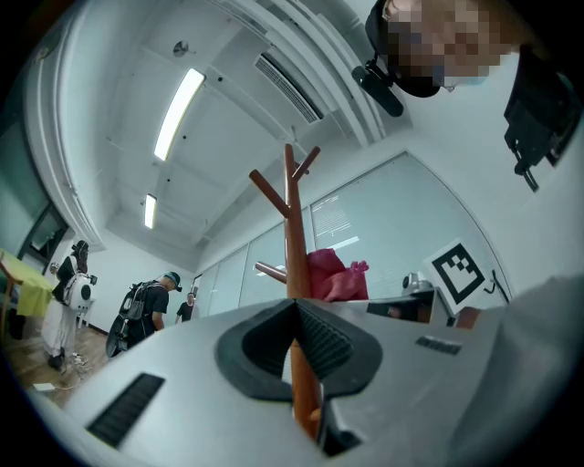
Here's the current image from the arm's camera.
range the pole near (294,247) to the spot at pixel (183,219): 11.7 ft
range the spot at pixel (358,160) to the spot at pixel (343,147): 1.3 ft
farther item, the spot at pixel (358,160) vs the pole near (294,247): the spot at pixel (358,160)
